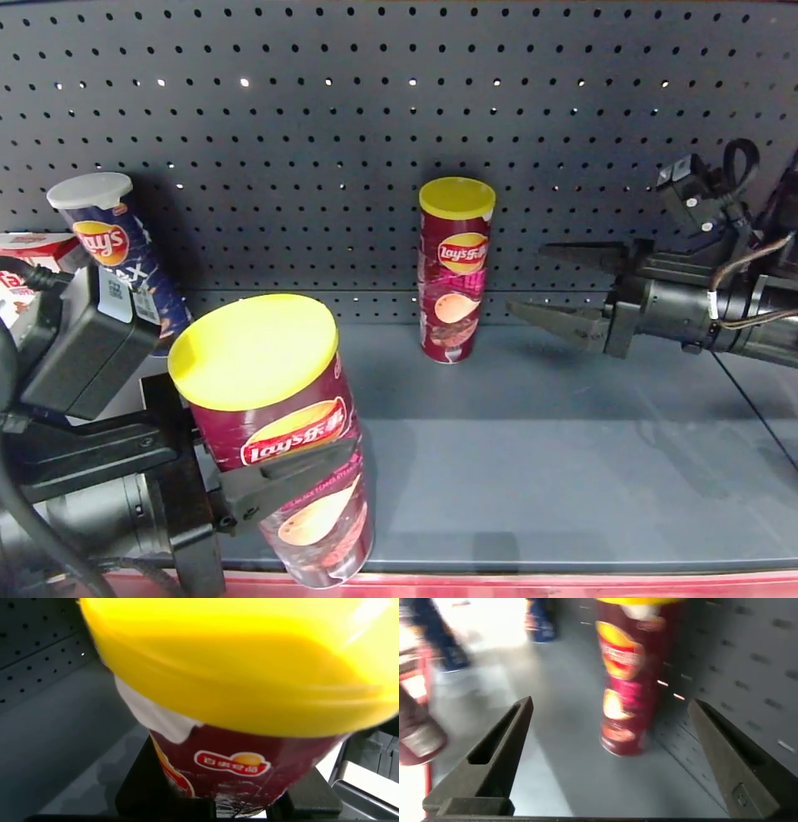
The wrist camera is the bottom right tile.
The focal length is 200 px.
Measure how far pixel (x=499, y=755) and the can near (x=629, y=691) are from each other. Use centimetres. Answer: 14.0 cm
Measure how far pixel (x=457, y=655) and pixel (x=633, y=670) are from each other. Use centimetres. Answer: 41.2 cm
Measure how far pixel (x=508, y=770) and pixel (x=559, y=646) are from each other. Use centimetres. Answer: 45.1 cm
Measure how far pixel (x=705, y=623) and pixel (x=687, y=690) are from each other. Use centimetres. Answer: 7.4 cm
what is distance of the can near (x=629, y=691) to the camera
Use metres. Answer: 0.197 m
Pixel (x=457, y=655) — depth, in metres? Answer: 0.423 m
